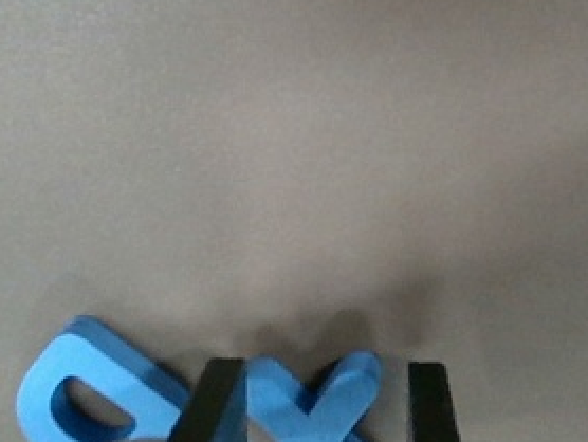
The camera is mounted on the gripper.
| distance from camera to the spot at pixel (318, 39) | 148 mm |
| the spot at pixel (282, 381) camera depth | 171 mm |
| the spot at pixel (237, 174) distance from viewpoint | 160 mm |
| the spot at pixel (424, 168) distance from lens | 155 mm |
